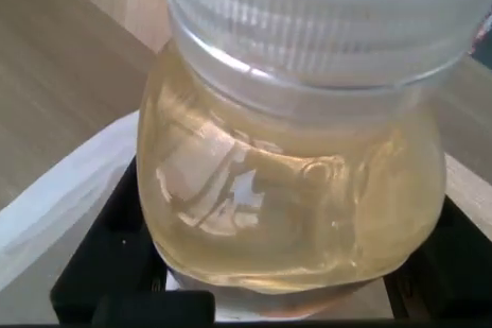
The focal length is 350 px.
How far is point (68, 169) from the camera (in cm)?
34.4
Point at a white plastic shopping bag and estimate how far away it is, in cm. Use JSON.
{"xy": [6, 244], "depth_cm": 28.9}
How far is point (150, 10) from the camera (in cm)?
51.6
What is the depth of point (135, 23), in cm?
54.7
